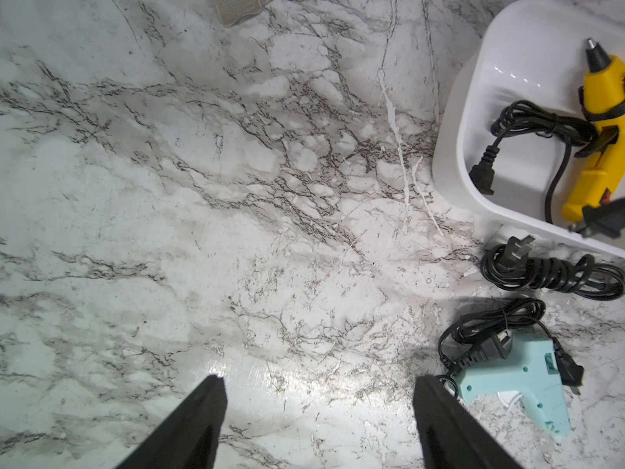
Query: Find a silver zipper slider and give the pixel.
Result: no silver zipper slider in this image
Query: What's the range from the camera to point <282, 63>? Roughly is fine. Write numbers in words.
Result: two hundred fifty-three millimetres
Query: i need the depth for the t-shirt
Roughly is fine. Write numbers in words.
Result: no t-shirt in view
Query: Estimate how far point <508, 262> lies from point <513, 415> in the physical scene. Roughly is fine. Write numbers in words.
Result: one hundred sixty-four millimetres
